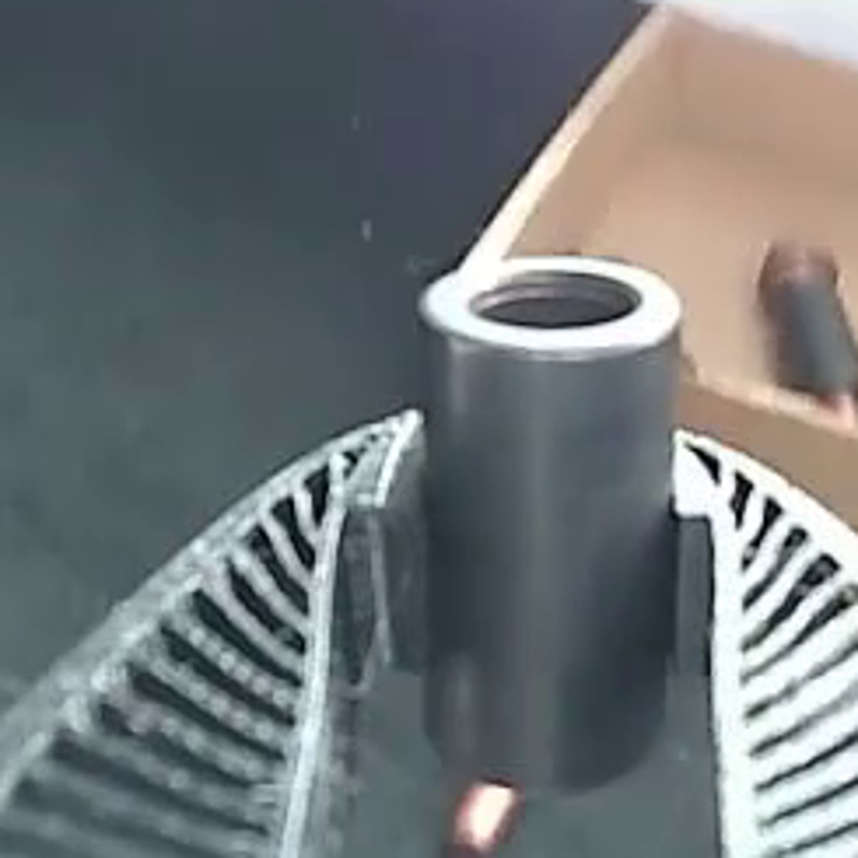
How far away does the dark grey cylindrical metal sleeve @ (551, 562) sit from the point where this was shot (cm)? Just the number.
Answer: 12
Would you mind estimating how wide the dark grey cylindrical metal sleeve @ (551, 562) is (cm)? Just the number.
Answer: 2
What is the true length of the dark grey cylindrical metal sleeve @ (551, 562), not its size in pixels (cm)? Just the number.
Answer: 4
